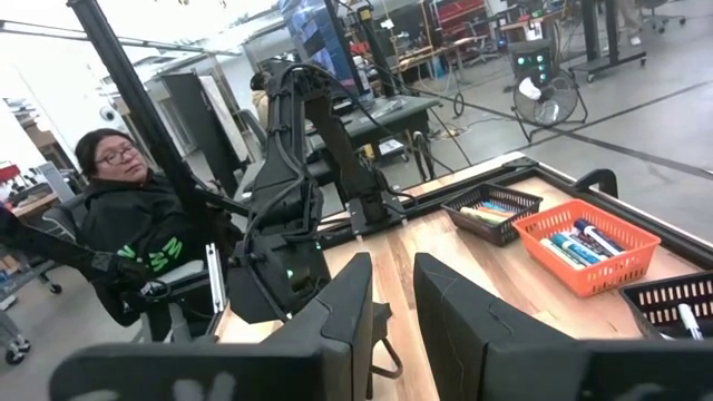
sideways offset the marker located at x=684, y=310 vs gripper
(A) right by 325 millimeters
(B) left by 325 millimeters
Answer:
A
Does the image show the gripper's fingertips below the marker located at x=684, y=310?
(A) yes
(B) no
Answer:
B
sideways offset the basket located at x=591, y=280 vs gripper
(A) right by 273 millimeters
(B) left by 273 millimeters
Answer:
A
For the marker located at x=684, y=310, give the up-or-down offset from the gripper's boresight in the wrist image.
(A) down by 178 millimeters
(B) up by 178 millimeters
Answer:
A
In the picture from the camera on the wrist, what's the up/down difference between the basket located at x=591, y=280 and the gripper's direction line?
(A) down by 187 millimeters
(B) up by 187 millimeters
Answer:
A
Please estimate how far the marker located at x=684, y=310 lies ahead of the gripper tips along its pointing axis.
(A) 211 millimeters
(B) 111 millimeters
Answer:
A
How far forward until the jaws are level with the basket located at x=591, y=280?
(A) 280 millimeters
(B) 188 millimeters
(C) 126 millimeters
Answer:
A
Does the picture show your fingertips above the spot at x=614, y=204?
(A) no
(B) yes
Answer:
A
